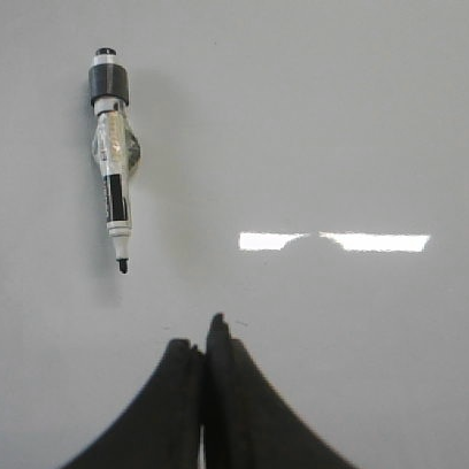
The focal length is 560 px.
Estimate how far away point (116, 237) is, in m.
0.338
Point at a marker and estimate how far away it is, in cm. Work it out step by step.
Location: (113, 155)
Edge pixels: (99, 48), (131, 229)
Size in pixels = sqrt((131 - 99)^2 + (229 - 48)^2) = 184 px
Real size: about 11.3 cm
Distance = focal length * real size / size in pixels = 560 * 11.3 / 184 = 34.4 cm
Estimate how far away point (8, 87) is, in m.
0.374
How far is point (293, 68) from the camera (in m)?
0.380
